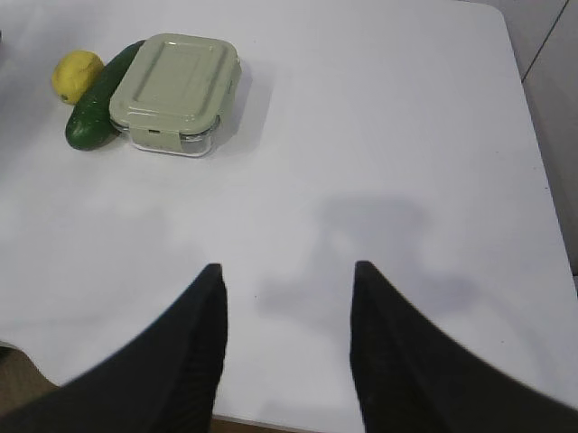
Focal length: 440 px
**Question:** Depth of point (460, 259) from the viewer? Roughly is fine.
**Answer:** roughly 40cm

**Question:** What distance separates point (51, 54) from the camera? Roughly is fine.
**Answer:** roughly 54cm

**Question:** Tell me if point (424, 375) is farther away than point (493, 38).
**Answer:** no

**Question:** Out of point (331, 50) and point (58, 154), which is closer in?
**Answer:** point (58, 154)

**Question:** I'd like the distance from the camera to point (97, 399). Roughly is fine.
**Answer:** roughly 6cm

